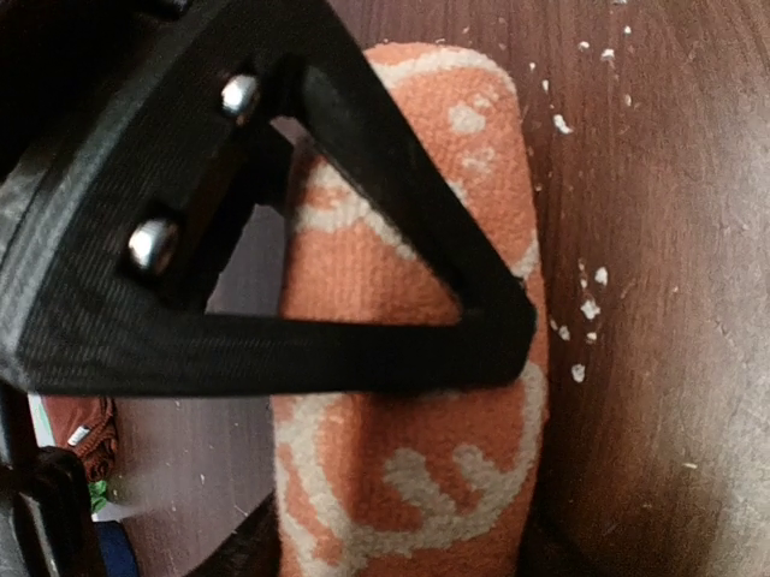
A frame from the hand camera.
[request] Need the vertical delta between the gripper's pointing axis and the orange towel at 402,487 in end-effector coordinates. Reply in plain English.
[reply] A correction of 1.3 inches up.
